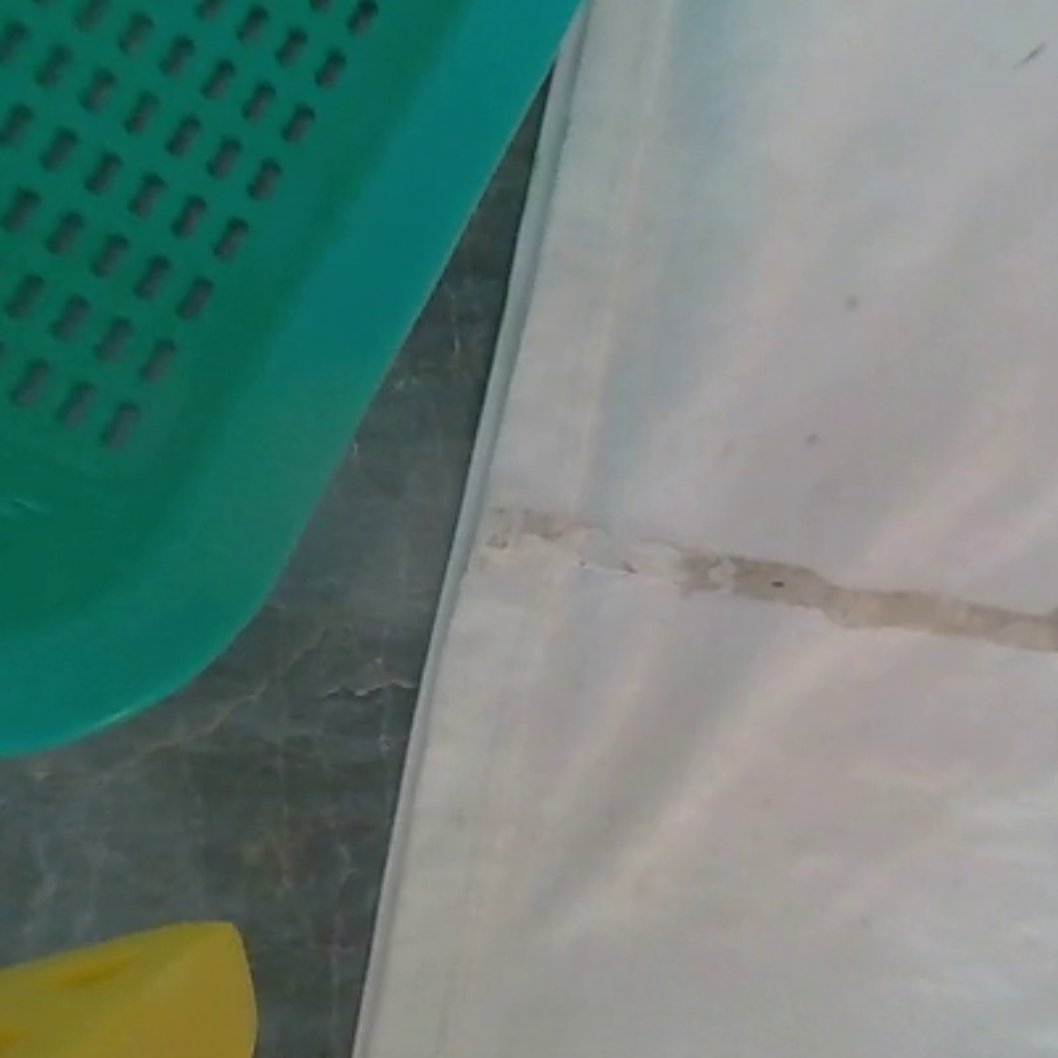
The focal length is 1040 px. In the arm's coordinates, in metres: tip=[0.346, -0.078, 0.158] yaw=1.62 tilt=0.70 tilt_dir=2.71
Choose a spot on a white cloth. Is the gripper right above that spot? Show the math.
White cloth: at (942, 593)
Spot straight below the gripper: (475, 821)
Gap right in the image ≈ 0.116 m
Gap up in the image ≈ 0.051 m
Image right, in the arm's axes = (cos(yaw), sin(yaw)) = (cos(1.62), sin(1.62)) = (-0.049, 0.999)
Image up, in the arm's axes = (-sin(yaw), cos(yaw)) = (-0.999, -0.049)
Move = gap right × image right + gap up × image up = 0.116 × (-0.049, 0.999) + 0.051 × (-0.999, -0.049) = (-0.057, 0.113) m
Target = tip + move = (0.346, -0.078) + (-0.057, 0.113) = (0.289, 0.035) m
Distance to move = √((-0.057)² + 0.113²) = 0.127 m
Lined up (within 0.02 m)? 0.127 ≥ 0.02, so no
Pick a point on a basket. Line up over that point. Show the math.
Basket: at (173, 165)
Spot straight below the gripper: (475, 821)
Gap right in the image ≈ -0.066 m
Gap up in the image ≈ 0.137 m
Image right, in the arm's axes = (cos(yaw), sin(yaw)) = (cos(1.62), sin(1.62)) = (-0.049, 0.999)
Image up, in the arm's axes = (-sin(yaw), cos(yaw)) = (-0.999, -0.049)
Move = gap right × image right + gap up × image up = -0.066 × (-0.049, 0.999) + 0.137 × (-0.999, -0.049) = (-0.134, -0.073) m
Target = tip + move = (0.346, -0.078) + (-0.134, -0.073) = (0.212, -0.151) m
Distance to move = √((-0.134)² + (-0.073)²) = 0.153 m
Already lined up (within 0.02 m)? 0.153 ≥ 0.02, so no
